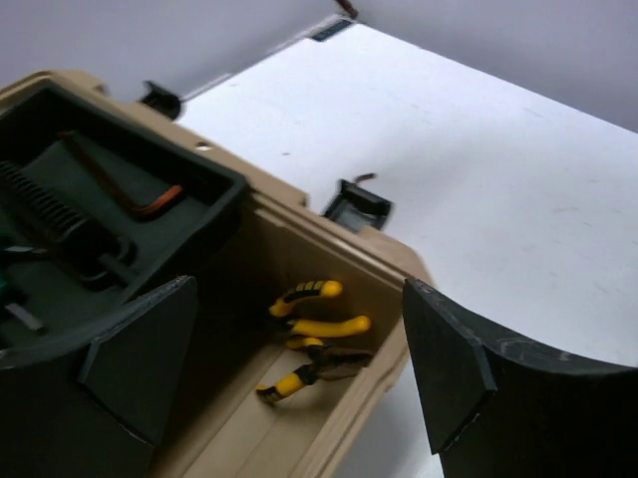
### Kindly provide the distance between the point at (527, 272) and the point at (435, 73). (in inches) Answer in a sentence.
Between the point at (527, 272) and the point at (435, 73), the distance is 16.6 in.

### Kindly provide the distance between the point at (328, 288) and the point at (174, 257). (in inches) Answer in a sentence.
Between the point at (328, 288) and the point at (174, 257), the distance is 4.3 in.

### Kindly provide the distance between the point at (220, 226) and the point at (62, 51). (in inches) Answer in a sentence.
Between the point at (220, 226) and the point at (62, 51), the distance is 17.1 in.

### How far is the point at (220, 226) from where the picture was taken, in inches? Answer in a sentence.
From the lens, the point at (220, 226) is about 11.0 in away.

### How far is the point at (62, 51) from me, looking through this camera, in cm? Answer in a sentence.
The z-distance from the camera to the point at (62, 51) is 51.7 cm.

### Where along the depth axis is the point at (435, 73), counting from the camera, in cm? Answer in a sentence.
The camera sees the point at (435, 73) at a depth of 69.9 cm.

